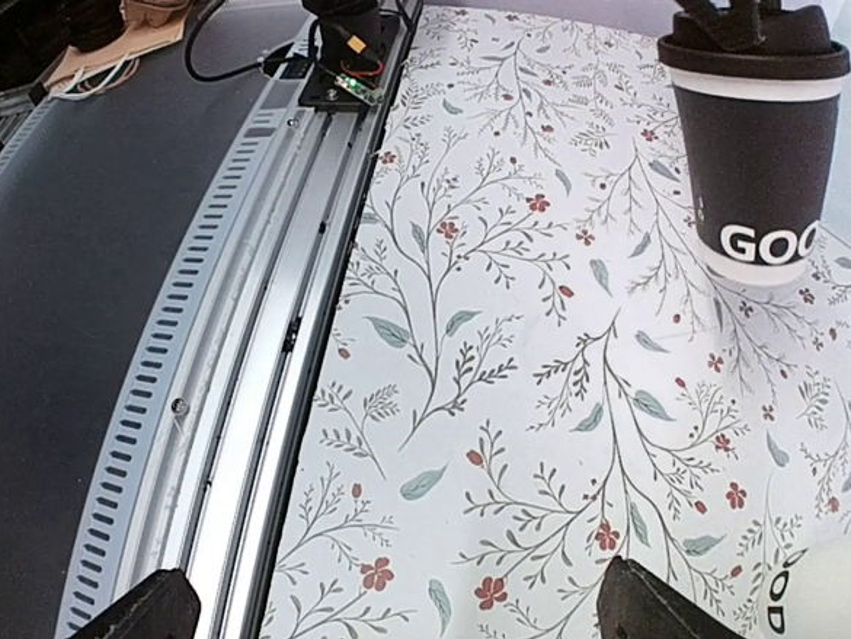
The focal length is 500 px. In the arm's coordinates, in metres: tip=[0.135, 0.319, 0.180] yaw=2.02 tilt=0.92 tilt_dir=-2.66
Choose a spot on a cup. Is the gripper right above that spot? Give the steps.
Cup: pixel (758, 105)
Going straight down, the gripper lands at: (409, 590)
Error right in the picture ≈ 0.142 m
Error up in the picture ≈ 0.143 m
Picture right, in the arm's axes = (cos(yaw), sin(yaw)) = (cos(2.02), sin(2.02)) = (-0.434, 0.901)
Picture up, in the arm's axes = (-sin(yaw), cos(yaw)) = (-0.901, -0.434)
Move = error right × picture right + error up × picture up = 0.142 × (-0.434, 0.901) + 0.143 × (-0.901, -0.434) = (-0.190, 0.066) m
Target = tip + move = (0.135, 0.319) + (-0.190, 0.066) = (-0.055, 0.385) m
Distance to move = √((-0.190)² + 0.066²) = 0.201 m
Lined up (within 0.02 m)? 0.201 ≥ 0.02, so no
